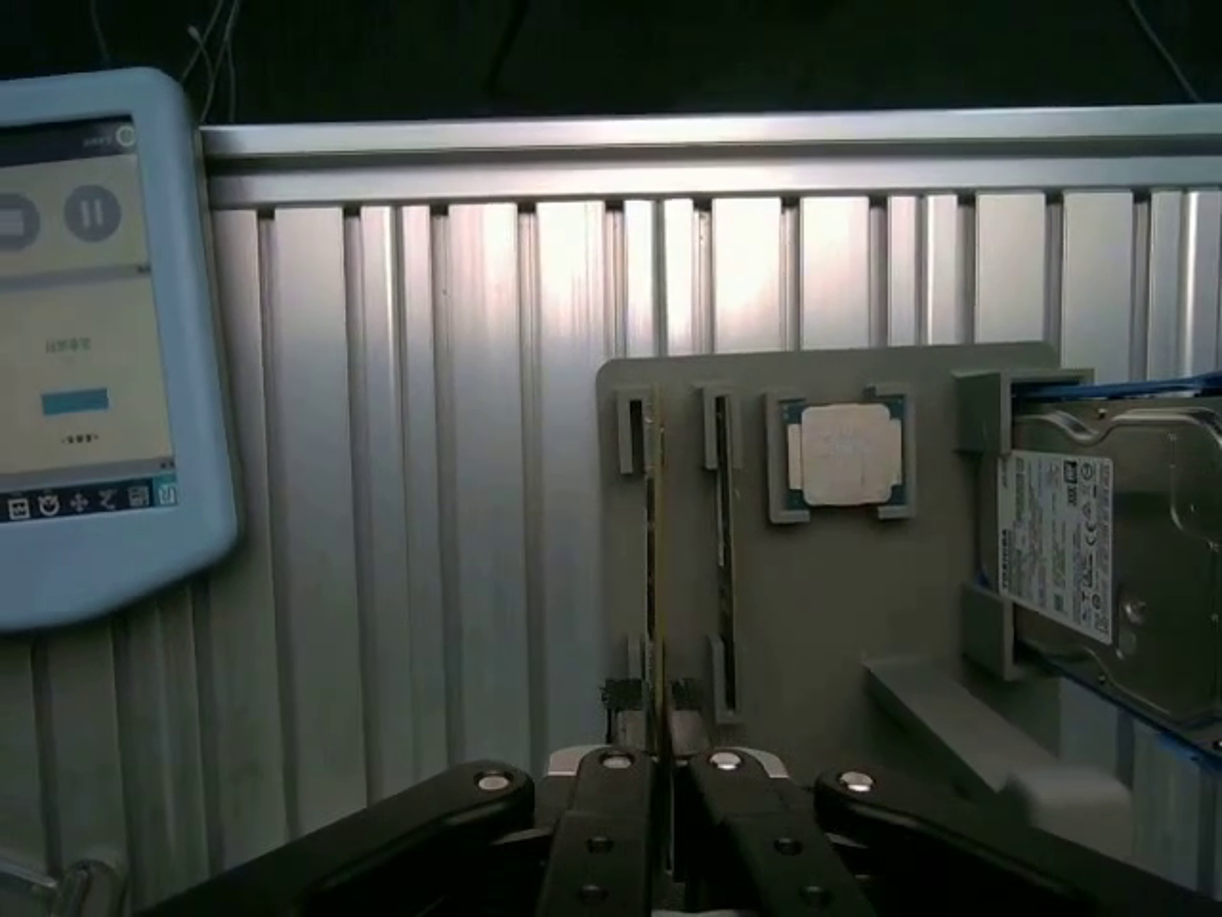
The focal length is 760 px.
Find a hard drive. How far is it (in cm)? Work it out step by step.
Position in the image: (1079, 547)
Endpoints: (1103, 386), (1103, 690)
Apparent size = 690 − 386 = 304 px
Actual size ≈ 10.3 cm
Depth = focal length × actual size ÷ apparent size = 760 × 10.3 ÷ 304 = 25.8 cm
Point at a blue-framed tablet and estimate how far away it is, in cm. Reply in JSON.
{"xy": [86, 342], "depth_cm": 31.4}
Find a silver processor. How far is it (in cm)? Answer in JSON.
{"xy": [841, 455], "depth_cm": 32.2}
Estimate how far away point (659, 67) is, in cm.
111.1
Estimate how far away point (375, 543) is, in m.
0.350
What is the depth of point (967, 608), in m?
0.333
